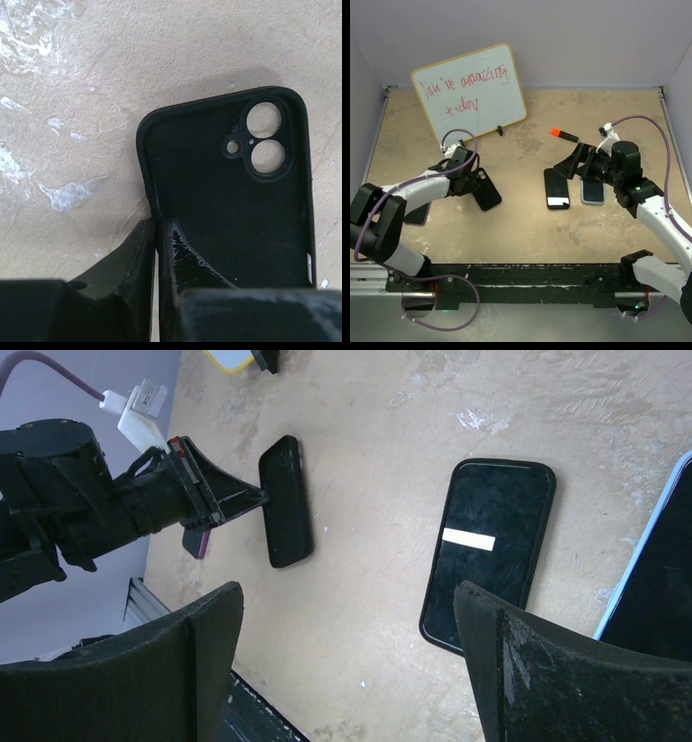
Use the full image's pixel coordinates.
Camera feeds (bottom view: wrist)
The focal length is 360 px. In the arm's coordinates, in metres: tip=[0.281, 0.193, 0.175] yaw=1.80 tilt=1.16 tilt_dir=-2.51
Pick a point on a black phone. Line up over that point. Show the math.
Black phone: pixel (488, 554)
Going straight down, the gripper lands at: (492, 589)
Error right in the picture ~ 0.003 m
Error up in the picture ~ 0.026 m
Picture right, in the arm's axes = (cos(yaw), sin(yaw)) = (cos(1.80), sin(1.80)) = (-0.227, 0.974)
Picture up, in the arm's axes = (-sin(yaw), cos(yaw)) = (-0.974, -0.227)
Move = error right * picture right + error up * picture up = 0.003 * (-0.227, 0.974) + 0.026 * (-0.974, -0.227) = (-0.026, -0.003) m
Target = tip + move = (0.281, 0.193) + (-0.026, -0.003) = (0.255, 0.190) m
Distance to move = sqrt((-0.026)**2 + (-0.003)**2) = 0.026 m
Lined up to begin with (within 0.02 m)? 0.026 >= 0.02, so no
